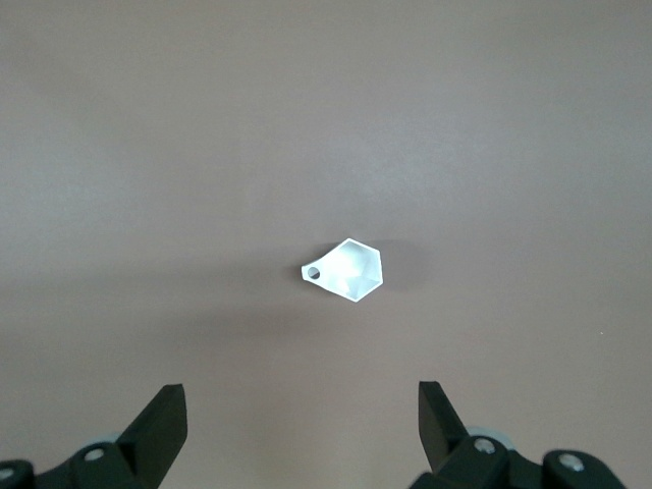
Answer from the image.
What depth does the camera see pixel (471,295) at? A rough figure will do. Roughly 63 centimeters.
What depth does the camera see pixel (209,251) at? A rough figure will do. Roughly 63 centimeters.
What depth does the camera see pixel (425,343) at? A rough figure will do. Roughly 64 centimeters.
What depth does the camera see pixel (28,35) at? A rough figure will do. Roughly 61 centimeters.
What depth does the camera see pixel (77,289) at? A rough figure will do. Roughly 65 centimeters.
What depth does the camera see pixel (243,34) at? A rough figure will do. Roughly 60 centimeters.
